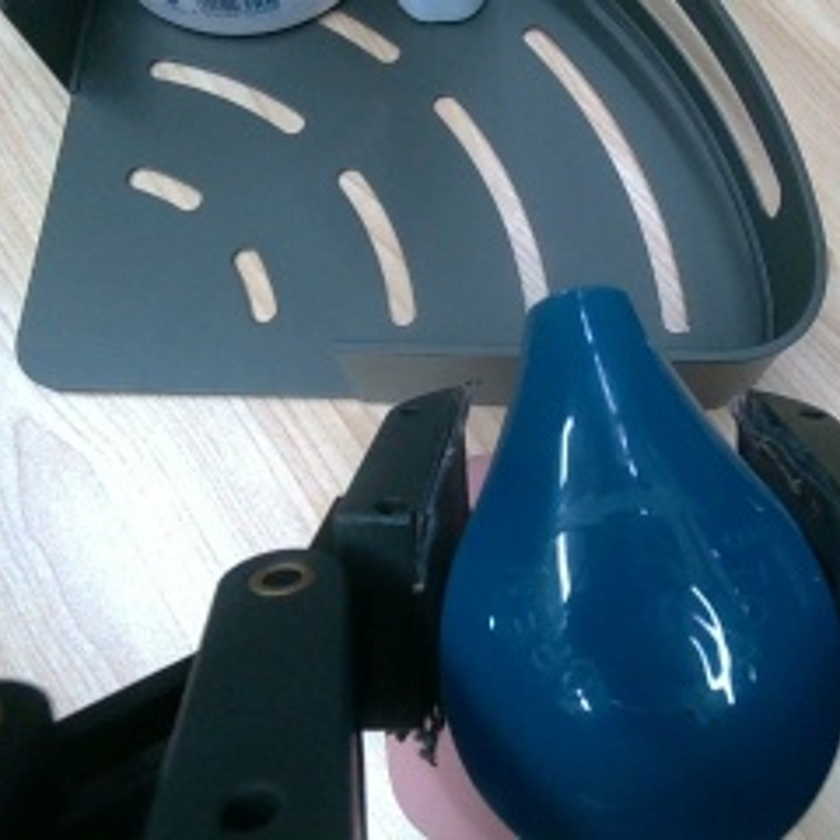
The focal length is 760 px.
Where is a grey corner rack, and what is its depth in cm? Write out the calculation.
Position in the image: (145, 323)
Endpoints: (50, 203), (813, 203)
Apparent span = 813 - 50 = 763 px
Real span ≈ 22.4 cm
Depth = focal length · real span / apparent span = 760 · 22.4 / 763 = 22.3 cm
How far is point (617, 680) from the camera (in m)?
0.068
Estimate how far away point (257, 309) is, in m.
0.225
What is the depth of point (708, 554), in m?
0.072
